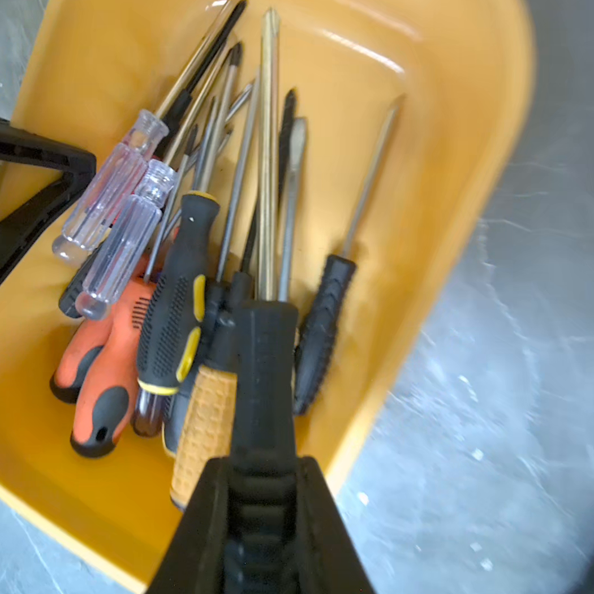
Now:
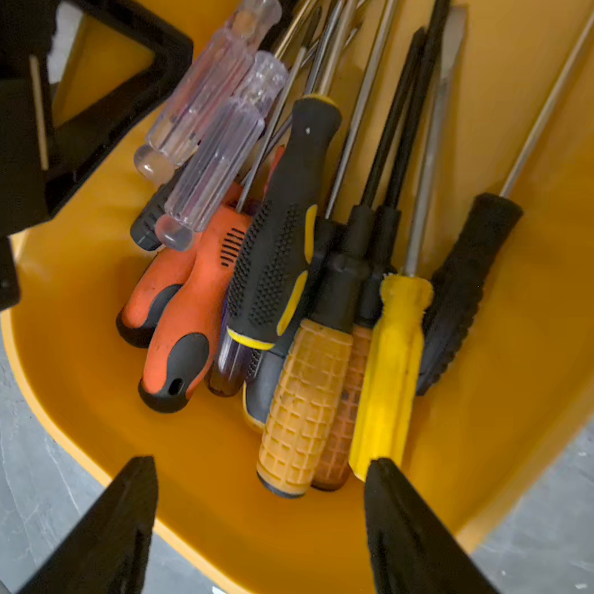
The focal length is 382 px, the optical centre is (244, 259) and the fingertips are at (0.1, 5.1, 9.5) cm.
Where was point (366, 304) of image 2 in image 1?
[253, 347]
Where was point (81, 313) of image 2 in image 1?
[16, 379]
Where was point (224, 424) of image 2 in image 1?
[148, 460]
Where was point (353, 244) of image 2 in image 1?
[234, 302]
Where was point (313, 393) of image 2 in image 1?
[208, 425]
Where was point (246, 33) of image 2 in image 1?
[140, 146]
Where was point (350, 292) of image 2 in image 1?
[233, 340]
